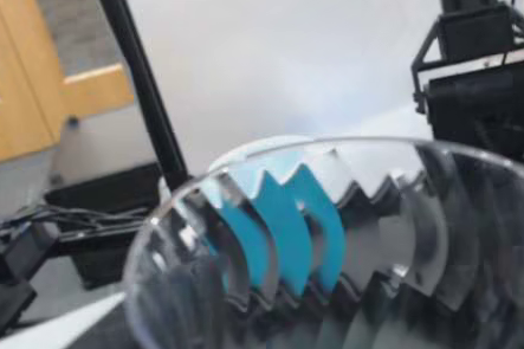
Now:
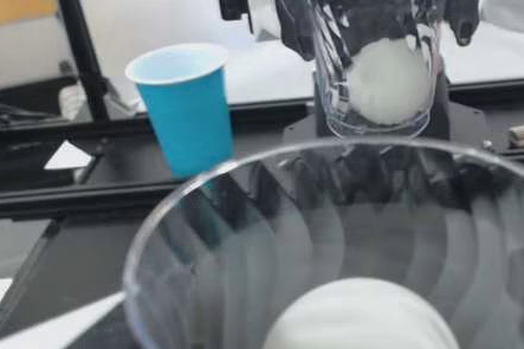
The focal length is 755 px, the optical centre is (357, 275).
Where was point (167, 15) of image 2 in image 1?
[255, 103]
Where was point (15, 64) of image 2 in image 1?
[123, 148]
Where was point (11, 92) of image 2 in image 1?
[119, 176]
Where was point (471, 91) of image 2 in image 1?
out of view
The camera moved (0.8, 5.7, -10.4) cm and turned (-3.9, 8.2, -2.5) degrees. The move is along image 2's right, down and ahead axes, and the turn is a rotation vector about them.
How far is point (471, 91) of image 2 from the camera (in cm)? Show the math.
In image 1: out of view, so can't triangulate
Depth ~ 85.1 cm
